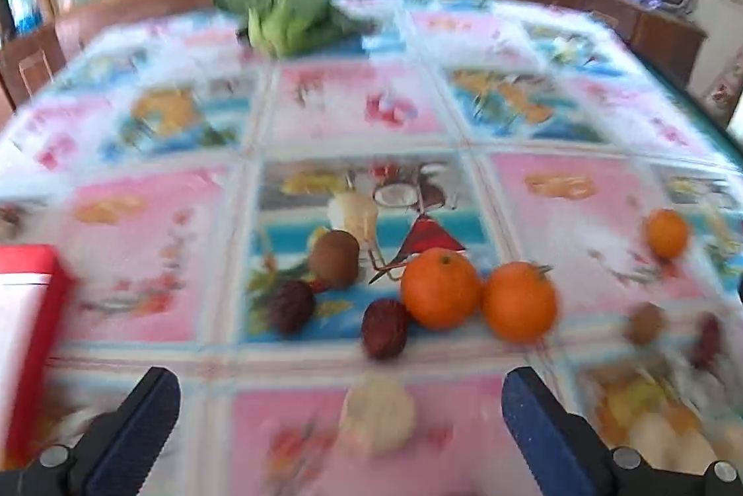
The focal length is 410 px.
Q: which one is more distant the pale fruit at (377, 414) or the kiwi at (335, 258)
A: the kiwi
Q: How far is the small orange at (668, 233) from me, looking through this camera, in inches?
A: 7.0 in
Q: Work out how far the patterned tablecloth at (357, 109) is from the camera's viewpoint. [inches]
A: 11.4 in
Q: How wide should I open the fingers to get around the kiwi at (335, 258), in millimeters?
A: 22 mm
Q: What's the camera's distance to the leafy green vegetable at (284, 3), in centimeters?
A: 32.6 cm
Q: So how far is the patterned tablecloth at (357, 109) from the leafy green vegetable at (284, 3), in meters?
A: 0.148 m
